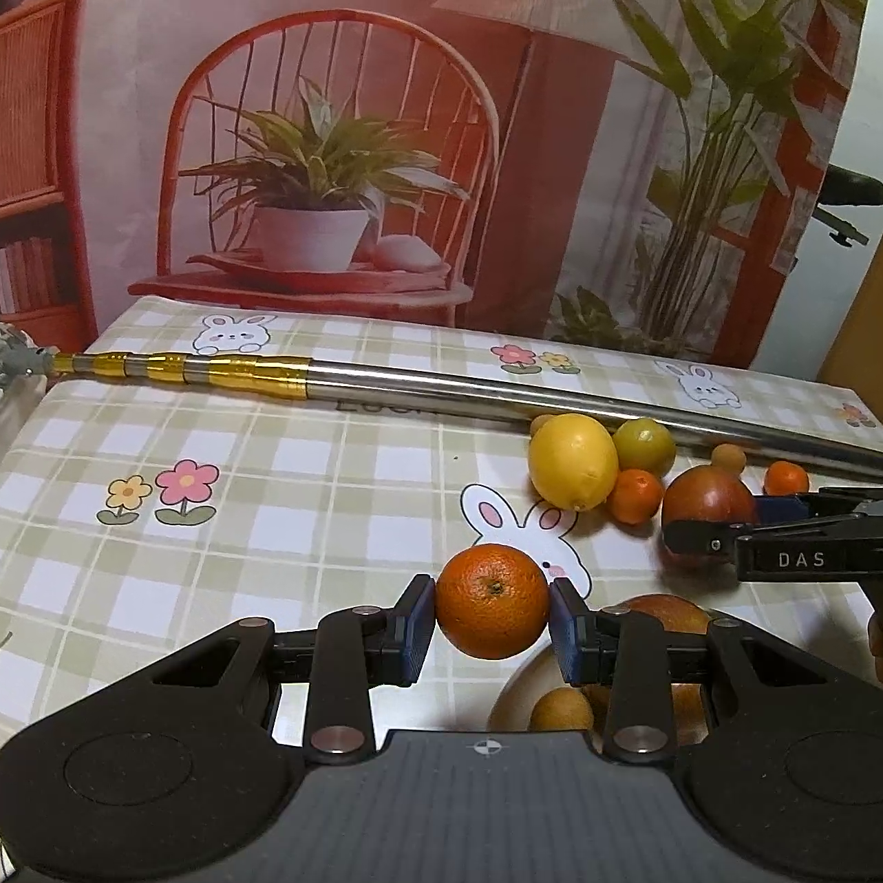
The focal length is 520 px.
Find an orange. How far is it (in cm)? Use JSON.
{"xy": [493, 601], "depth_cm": 13.9}
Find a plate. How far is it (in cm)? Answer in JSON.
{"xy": [510, 703], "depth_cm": 20.1}
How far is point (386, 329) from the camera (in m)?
0.477
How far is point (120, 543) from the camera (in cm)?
23.8
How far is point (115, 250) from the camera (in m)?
0.506
